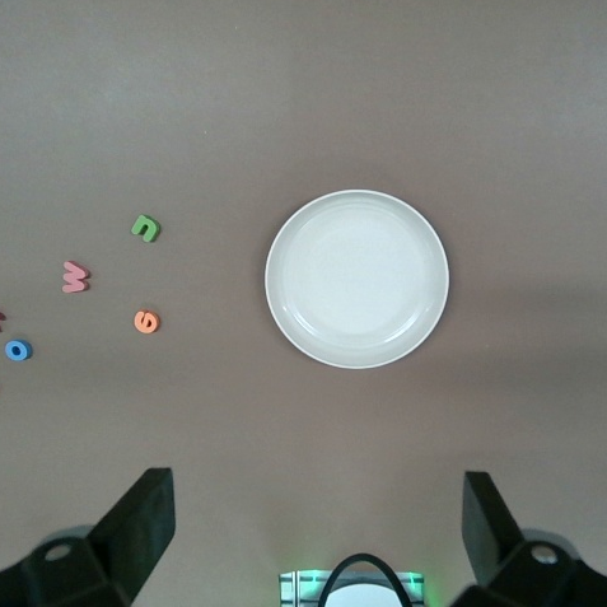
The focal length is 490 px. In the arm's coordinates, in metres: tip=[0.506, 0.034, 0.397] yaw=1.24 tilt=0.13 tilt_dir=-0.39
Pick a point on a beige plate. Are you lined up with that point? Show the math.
Beige plate: pixel (358, 280)
Where the gripper would land: (344, 271)
Error right in the image ≈ 0.015 m
Error up in the image ≈ -0.010 m
Image right, in the arm's axes = (cos(yaw), sin(yaw)) = (cos(1.24), sin(1.24)) = (0.325, 0.946)
Image up, in the arm's axes = (-sin(yaw), cos(yaw)) = (-0.946, 0.325)
Move = error right × image right + error up × image up = 0.015 × (0.325, 0.946) + (-0.010) × (-0.946, 0.325) = (0.014, 0.011) m
Goal = tip + move = (0.506, 0.034) + (0.014, 0.011) = (0.520, 0.045) m
Length of the move = √(0.014² + 0.011²) = 0.018 m
Lined up (within 0.02 m)? 0.018 < 0.02, so yes
